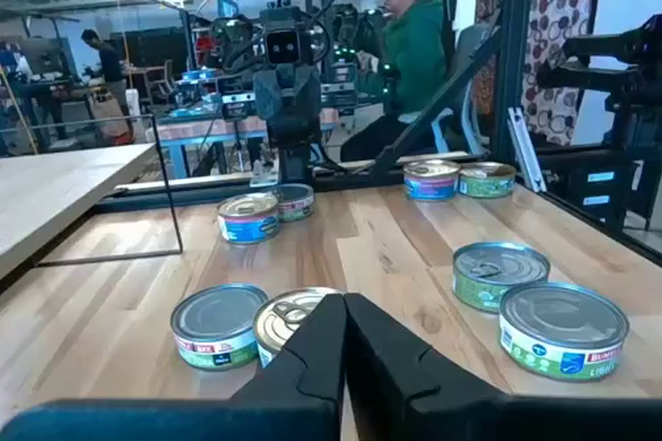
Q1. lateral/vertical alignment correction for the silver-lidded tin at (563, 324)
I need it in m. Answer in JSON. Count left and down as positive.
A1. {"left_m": -0.18, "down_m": 0.11}

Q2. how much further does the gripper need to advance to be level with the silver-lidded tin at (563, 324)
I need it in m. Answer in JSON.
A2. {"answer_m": 0.18}

